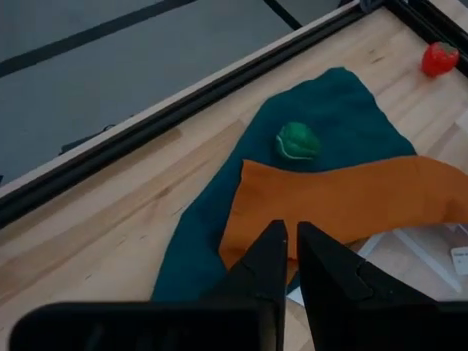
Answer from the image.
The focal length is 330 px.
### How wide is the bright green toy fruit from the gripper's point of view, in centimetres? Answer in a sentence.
The true width of the bright green toy fruit is 5.4 cm.

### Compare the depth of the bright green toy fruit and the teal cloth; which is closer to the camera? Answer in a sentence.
Of the bright green toy fruit and the teal cloth, the camera is closer to the bright green toy fruit.

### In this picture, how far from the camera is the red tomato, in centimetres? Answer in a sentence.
The range from the camera to the red tomato is 53.8 cm.

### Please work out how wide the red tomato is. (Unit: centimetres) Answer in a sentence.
Measured across, the red tomato comes to 5.5 cm.

